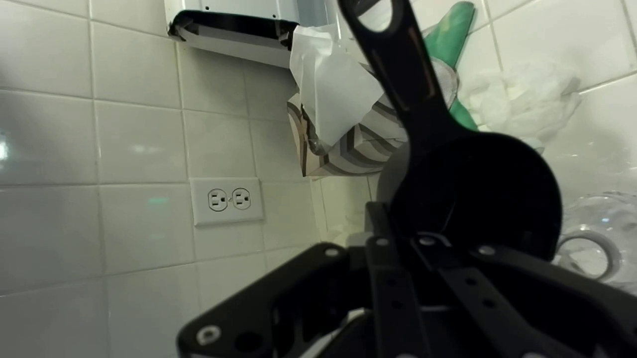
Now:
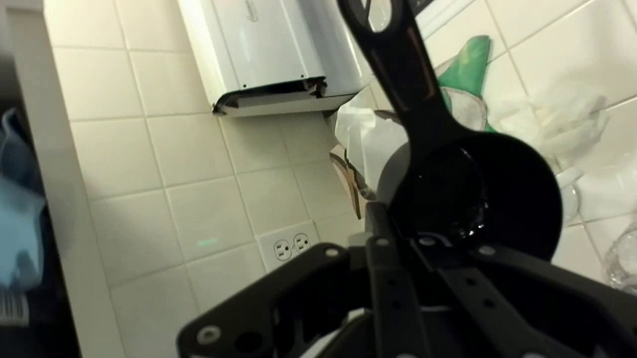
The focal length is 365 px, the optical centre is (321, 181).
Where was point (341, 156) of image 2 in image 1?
[297, 105]
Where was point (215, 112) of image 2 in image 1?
[171, 34]
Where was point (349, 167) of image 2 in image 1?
[304, 117]
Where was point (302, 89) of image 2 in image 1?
[273, 35]
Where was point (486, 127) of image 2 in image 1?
[455, 102]
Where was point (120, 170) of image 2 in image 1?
[44, 67]
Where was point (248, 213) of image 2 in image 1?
[187, 153]
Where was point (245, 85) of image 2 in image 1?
[207, 7]
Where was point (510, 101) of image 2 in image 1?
[484, 76]
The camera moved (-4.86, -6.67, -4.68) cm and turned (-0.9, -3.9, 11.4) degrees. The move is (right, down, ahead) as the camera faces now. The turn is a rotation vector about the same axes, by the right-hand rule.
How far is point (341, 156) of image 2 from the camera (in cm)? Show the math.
Same point in image 1: (297, 105)
Lens distortion: small
With the camera's turn undone = (297, 105) rotated by (0.9, 3.9, -11.4) degrees = (307, 103)
Parallax in y = 103 - 156 = -53 px
Pixels from centre = 103 - 181 = -78 px
Depth = (focal length × move down - pixels from centre × move ahead) / parallax = (365 × (-6.67) - (-78) × (-4.68)) / (-53) = (-2434.55 - 365.04) / (-53) = -2799.59 / (-53) = 52.8 cm
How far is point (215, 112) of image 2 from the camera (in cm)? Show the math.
Same point in image 1: (171, 34)
Lens distortion: small
With the camera's turn undone = (171, 34) rotated by (0.9, 3.9, -11.4) degrees = (173, 61)
Parallax in y = 61 - 112 = -51 px
Pixels from centre = 61 - 181 = -120 px
Depth = (focal length × move down - pixels from centre × move ahead) / parallax = (365 × (-6.67) - (-120) × (-4.68)) / (-51) = (-2434.55 - 561.6) / (-51) = -2996.15 / (-51) = 58.7 cm
